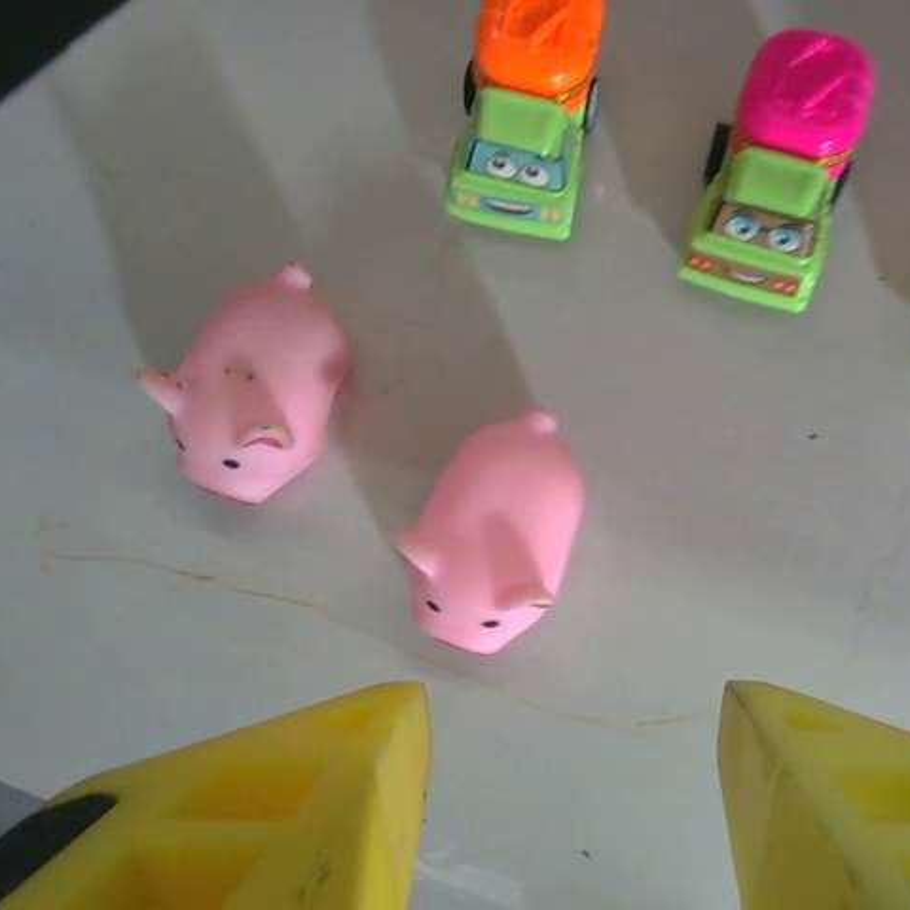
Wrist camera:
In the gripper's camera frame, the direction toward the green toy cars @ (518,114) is up.
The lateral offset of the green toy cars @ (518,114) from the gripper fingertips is 1.2cm left.
